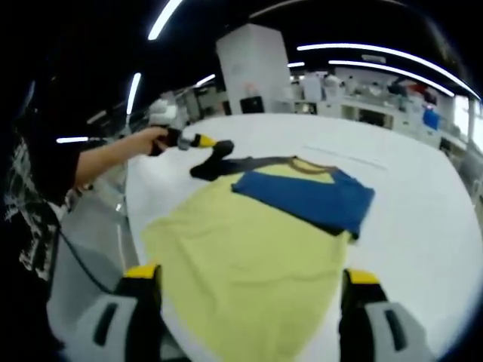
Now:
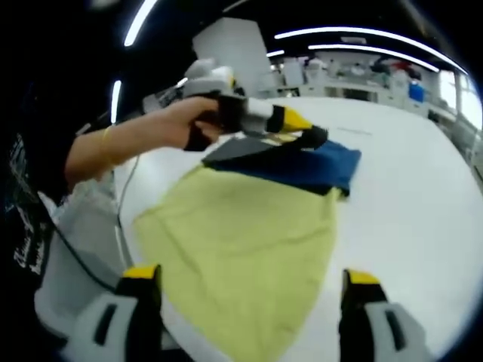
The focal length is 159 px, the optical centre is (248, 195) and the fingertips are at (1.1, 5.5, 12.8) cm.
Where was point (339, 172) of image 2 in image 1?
[352, 212]
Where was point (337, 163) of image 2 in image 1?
[350, 202]
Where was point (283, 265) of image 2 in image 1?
[291, 299]
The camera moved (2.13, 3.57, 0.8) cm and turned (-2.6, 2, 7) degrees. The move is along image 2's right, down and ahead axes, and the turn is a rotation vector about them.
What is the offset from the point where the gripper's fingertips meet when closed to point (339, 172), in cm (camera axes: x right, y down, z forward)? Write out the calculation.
Same point in image 1: (352, 212)
Lens distortion: too large to triangulate
Estimated depth ≈ 22.7 cm
Right of the camera ≈ 14.9 cm
Down from the camera ≈ -3.8 cm
From the fingertips = (right, down, depth) − fingertips = (14.9, -3.8, 22.7) − (1.1, 5.5, 12.8) = (13.8, -9.3, 9.9) cm
Between the fingers? no
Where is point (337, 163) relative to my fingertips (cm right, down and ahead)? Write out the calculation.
Same point in image 1: (350, 202)
Lens distortion: too large to triangulate
Estimated depth ≈ 25.3 cm
Right of the camera ≈ 16.2 cm
Down from the camera ≈ -5.8 cm
From the fingertips = (right, down, depth) − fingertips = (16.2, -5.8, 25.3) − (1.1, 5.5, 12.8) = (15.1, -11.3, 12.5) cm
Between the fingers? no
